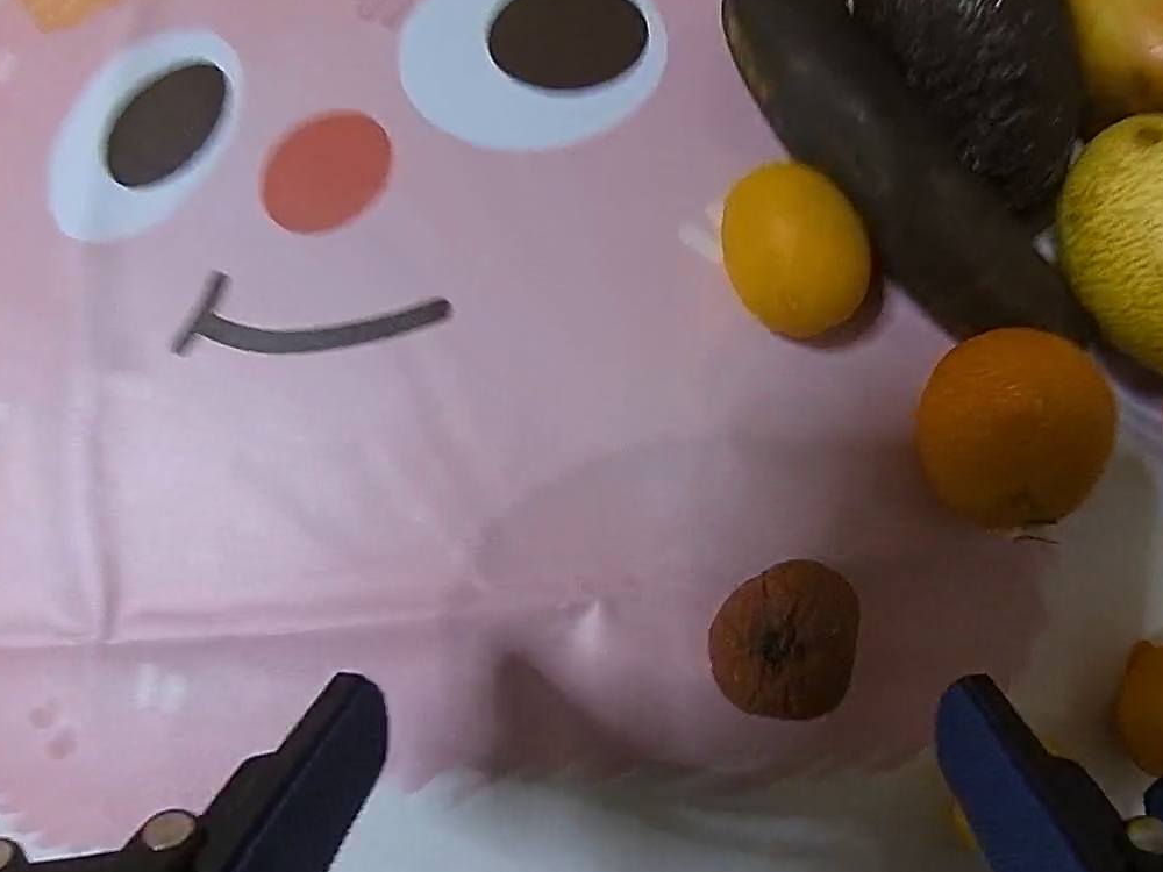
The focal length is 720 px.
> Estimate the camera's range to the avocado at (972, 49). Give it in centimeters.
12.3 centimeters.
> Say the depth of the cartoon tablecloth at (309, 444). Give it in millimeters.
145 millimeters.
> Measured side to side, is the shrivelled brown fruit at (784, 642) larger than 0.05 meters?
No.
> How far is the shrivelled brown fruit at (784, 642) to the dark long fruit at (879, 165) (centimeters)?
9.7 centimeters.
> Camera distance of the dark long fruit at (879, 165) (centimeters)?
12.9 centimeters.
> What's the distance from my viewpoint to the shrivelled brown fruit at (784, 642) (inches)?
5.2 inches.
